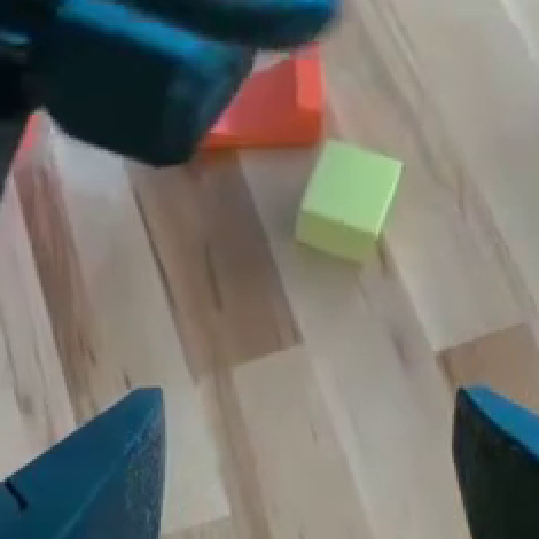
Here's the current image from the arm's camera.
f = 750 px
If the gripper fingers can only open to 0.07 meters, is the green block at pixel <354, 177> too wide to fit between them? No
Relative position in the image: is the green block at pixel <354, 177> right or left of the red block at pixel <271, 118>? Right
